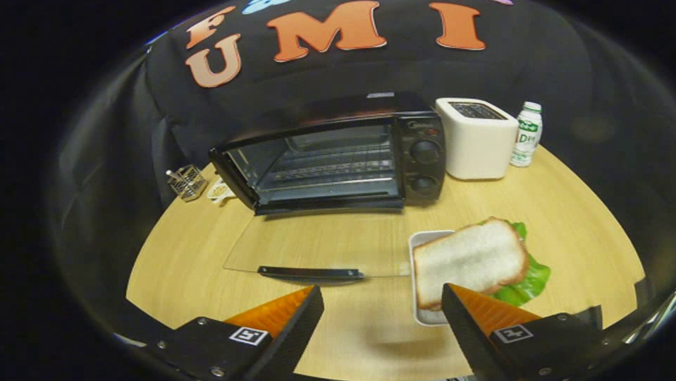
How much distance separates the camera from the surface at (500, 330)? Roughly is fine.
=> About 6cm.
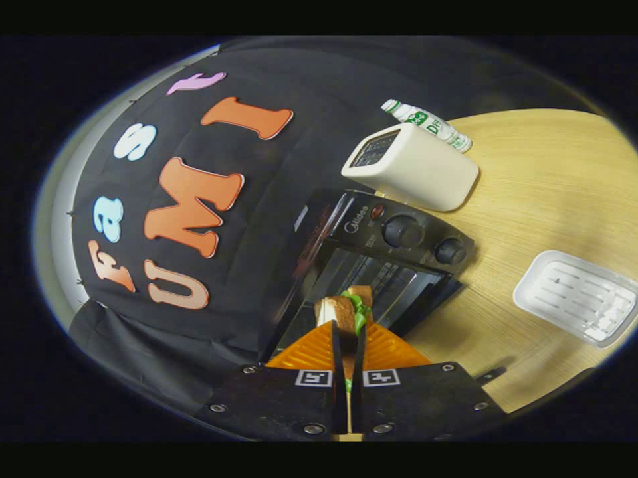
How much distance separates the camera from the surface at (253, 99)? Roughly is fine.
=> About 49cm.
